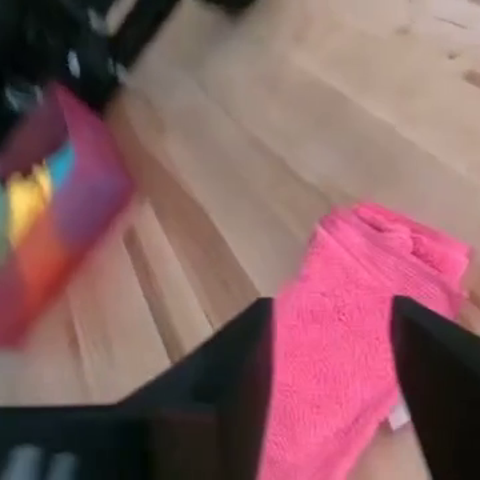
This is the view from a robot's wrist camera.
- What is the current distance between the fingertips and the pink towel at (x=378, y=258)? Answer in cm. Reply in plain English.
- Around 10.4 centimeters, I'd say.
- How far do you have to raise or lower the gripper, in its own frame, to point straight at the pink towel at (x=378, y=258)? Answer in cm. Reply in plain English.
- The gripper should go 2.5 centimeters down.
